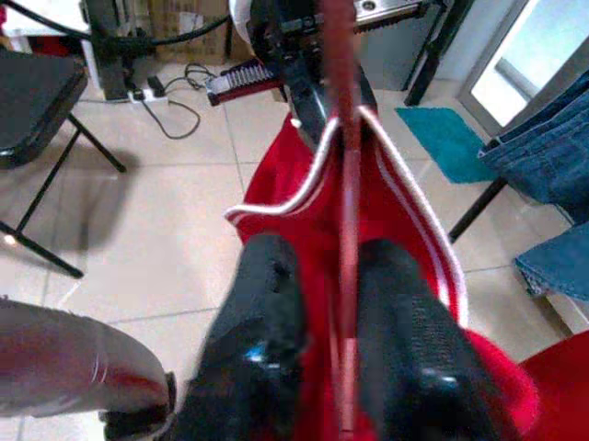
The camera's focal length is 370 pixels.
1. What's the as-the-crow-flies distance from the surface at (57,336) to the surface at (109,229)?
A: 19.8 centimeters
B: 79.3 centimeters
C: 39.7 centimeters
B
2. Estimate the distance between the camera and the surface at (388,249).
A: 8.3 centimeters
B: 20.8 centimeters
C: 13.1 centimeters
A
3. Camera-wise, the surface at (560,314) or the surface at (297,346), which is closer?
A: the surface at (297,346)
B: the surface at (560,314)
A
4. From the camera, how far is the surface at (86,227)?
A: 73.5 centimeters
B: 104.0 centimeters
C: 147.3 centimeters
B
5. How far off is the surface at (109,229) from whoever took this picture?
A: 104.9 centimeters
B: 218.4 centimeters
C: 151.4 centimeters
A
